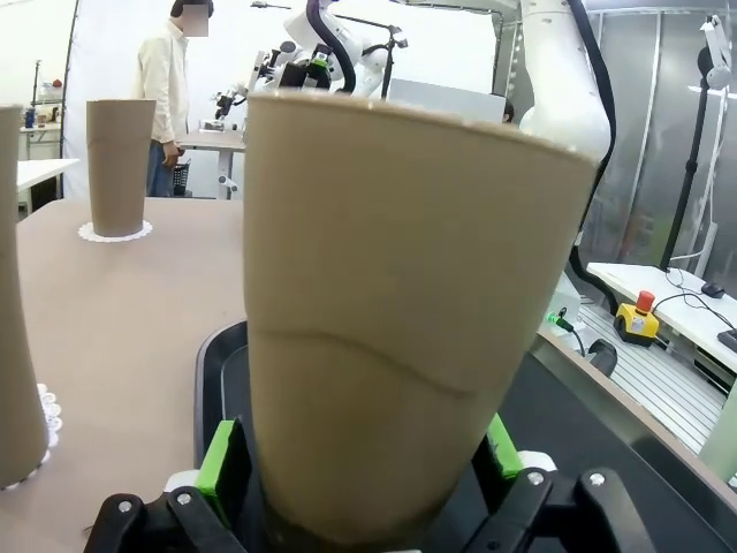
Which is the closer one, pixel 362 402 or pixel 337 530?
pixel 362 402

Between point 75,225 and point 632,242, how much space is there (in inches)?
120.05

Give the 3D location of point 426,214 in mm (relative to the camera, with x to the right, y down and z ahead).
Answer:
(10, -11, 62)

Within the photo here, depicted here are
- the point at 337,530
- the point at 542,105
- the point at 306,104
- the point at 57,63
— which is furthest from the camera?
the point at 57,63

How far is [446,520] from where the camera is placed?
15.9 cm

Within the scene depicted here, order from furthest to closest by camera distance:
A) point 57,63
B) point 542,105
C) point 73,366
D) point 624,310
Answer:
point 57,63
point 624,310
point 542,105
point 73,366

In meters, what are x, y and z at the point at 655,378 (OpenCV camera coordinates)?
(0.504, 0.162, 0.581)

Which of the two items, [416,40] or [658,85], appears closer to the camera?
[658,85]

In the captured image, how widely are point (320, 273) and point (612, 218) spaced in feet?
10.478

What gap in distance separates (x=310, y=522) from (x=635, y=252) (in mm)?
3057

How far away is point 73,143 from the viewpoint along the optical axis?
2314 mm

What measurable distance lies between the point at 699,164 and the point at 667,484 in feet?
8.892

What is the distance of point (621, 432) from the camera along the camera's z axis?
8.86 inches

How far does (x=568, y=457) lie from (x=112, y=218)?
0.483m

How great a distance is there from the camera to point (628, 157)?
96.69 inches

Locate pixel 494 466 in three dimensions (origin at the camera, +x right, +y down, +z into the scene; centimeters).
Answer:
(3.8, 5.2, 10.7)

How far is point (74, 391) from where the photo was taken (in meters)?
0.196

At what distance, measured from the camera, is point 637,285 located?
2.769 feet

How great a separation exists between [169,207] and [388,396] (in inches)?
23.57

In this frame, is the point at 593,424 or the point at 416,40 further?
the point at 416,40

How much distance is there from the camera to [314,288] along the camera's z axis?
0.241ft

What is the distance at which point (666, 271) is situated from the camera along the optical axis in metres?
1.014

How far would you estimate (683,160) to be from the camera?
2011mm
